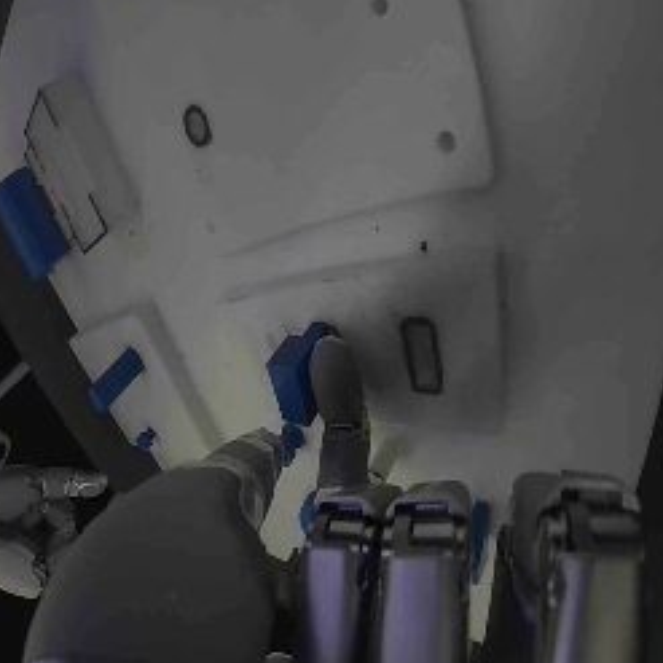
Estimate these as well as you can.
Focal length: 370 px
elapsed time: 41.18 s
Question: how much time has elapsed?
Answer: 41.18 seconds have elapsed.

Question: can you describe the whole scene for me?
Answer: a robot hand with grey and metallic fingers reaches over a pale work surface holding white boards and blocks, some with slots or holes. several blue pieces are scattered around, including a blocky one right by the fingertips. part of another robot hand shows at the left edge, and the lighting is pretty dim.

Question: How far does pixel <22, 97> lie from the point of view of this shot? Answer in cm.
Answer: 16.9 cm

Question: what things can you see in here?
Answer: there are robot fingers, white boards with holes and slots, several blue pieces, and part of a second robot hand.

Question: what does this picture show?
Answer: it shows a robot hand reaching for a blue block among white boards and other blue pieces on a pale surface.

Question: the depth at pixel <87, 132>? Answer in cm.
Answer: 14.6 cm

